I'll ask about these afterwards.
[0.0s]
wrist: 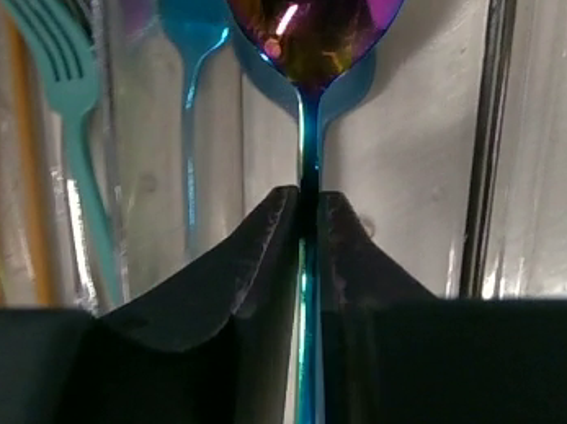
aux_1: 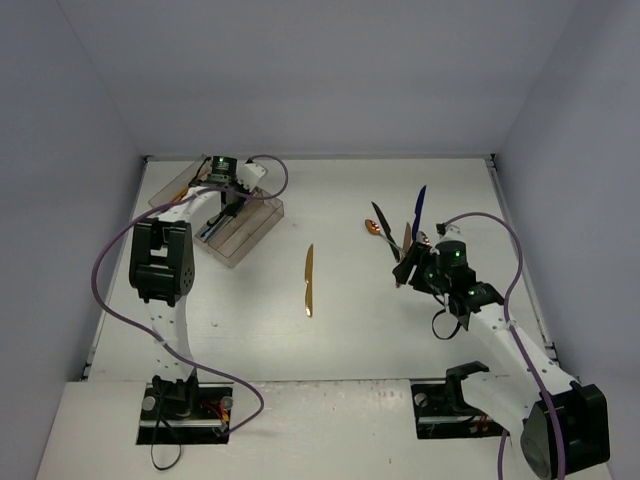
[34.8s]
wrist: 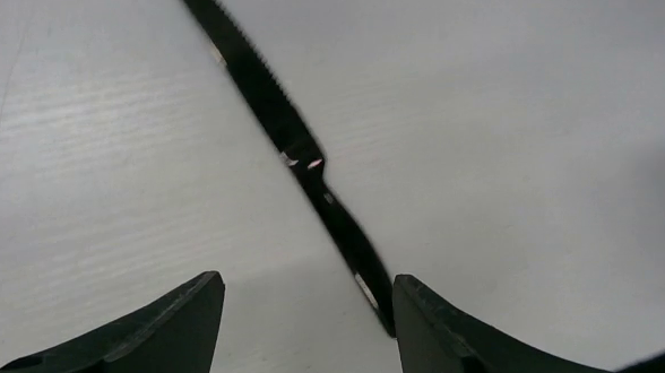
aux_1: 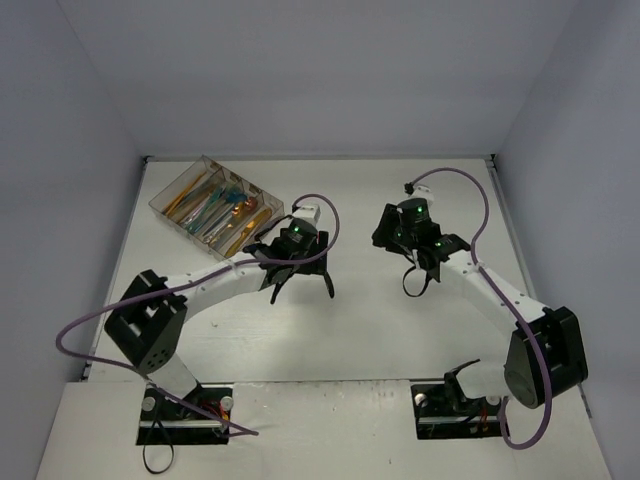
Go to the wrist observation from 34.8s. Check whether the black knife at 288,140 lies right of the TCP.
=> no
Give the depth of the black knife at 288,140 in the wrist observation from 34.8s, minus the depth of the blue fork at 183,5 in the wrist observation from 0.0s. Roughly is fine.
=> 4 centimeters
